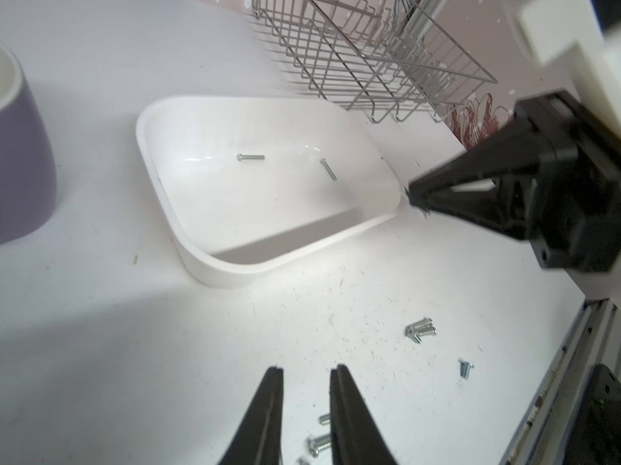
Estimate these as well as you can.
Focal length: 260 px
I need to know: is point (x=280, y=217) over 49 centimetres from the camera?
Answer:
Nope.
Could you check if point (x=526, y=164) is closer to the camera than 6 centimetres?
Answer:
Nope.
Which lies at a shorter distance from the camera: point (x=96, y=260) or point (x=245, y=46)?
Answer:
Point (x=96, y=260).
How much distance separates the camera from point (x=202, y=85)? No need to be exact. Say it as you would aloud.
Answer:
Thirty-four centimetres.
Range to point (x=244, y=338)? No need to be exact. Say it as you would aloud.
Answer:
Twenty-one centimetres.
